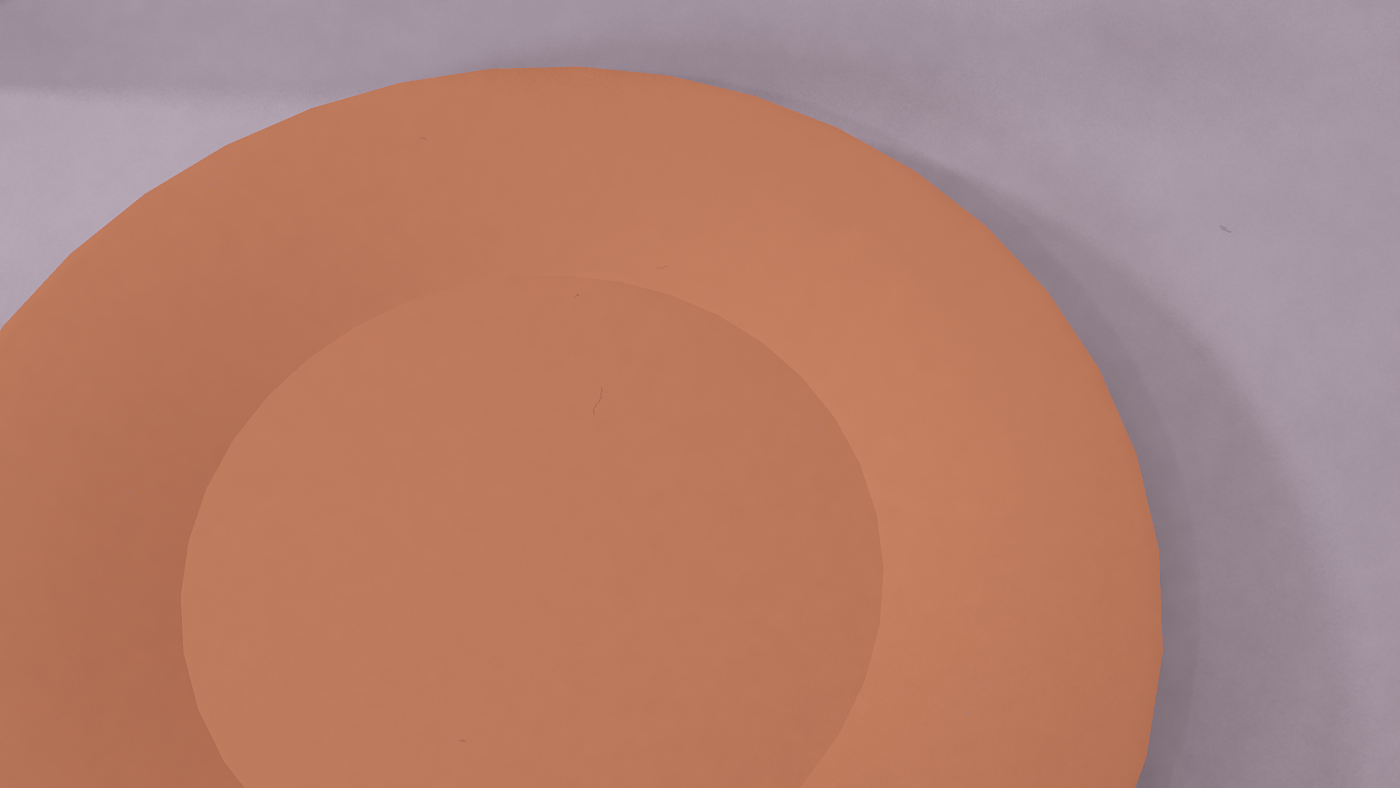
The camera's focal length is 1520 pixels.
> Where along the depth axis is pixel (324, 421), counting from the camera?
32.7 cm
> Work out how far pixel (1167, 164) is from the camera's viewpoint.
37.5 cm
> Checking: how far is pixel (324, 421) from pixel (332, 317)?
2.6 cm
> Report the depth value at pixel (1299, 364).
34.3 cm
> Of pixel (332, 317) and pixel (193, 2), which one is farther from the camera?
Pixel (193, 2)
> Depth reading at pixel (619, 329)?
34.1 cm
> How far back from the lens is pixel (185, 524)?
31.3 cm
